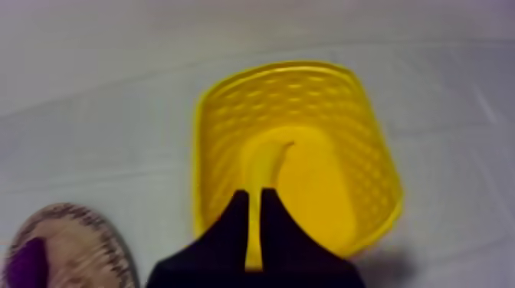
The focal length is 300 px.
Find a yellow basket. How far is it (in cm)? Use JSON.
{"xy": [288, 134], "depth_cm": 38.7}
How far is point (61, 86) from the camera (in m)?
0.486
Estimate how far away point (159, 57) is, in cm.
47.4
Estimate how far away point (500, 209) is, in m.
0.297
